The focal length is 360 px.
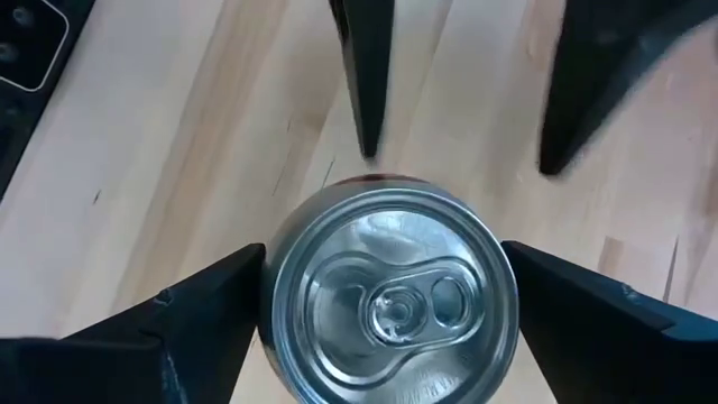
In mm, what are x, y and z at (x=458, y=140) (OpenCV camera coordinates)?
(59, -35, 211)

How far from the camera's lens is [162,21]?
0.661 ft

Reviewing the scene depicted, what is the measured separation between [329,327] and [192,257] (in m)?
0.129

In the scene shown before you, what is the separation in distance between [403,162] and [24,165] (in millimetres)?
200

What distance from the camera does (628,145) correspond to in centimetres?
22.0

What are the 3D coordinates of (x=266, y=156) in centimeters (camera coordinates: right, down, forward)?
(-4.9, -2.5, 20.0)

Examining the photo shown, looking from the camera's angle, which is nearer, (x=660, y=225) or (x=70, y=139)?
(x=70, y=139)

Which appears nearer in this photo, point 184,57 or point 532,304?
point 532,304

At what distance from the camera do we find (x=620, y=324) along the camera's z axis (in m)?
0.068

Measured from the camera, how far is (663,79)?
226 mm

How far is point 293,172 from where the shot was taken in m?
0.201

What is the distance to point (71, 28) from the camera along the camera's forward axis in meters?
0.187

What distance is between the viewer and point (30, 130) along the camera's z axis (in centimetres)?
18.7

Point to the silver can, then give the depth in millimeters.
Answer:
(390, 294), 93 millimeters

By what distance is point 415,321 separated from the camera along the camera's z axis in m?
0.093

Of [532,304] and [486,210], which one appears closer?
[532,304]

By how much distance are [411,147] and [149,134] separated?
14.3 centimetres
